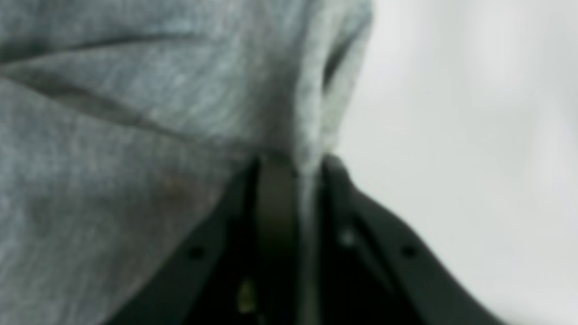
**The spot at (477,209) — depth? A rough figure will do.**
Close to 152 millimeters.

**i need the depth for the spot at (506,107)
A rough figure will do.**
That's 155 millimeters.

**How far away from the viewer does the spot at (433,101) sit? A rough figure will do.**
160 millimeters from the camera.

**Does the spot at (559,208) fall at a range of less than 80 millimeters from the camera? Yes or no?**
No

**In this picture, how far from the camera is the spot at (566,26)? A rough figure will do.**
Around 156 millimeters.

**Work out how far the spot at (499,131) is from the camera's viewpoint. A rough figure will do.**
Roughly 154 millimeters.

**Say the depth of the spot at (466,66). A rough figure will do.**
Approximately 159 millimeters.

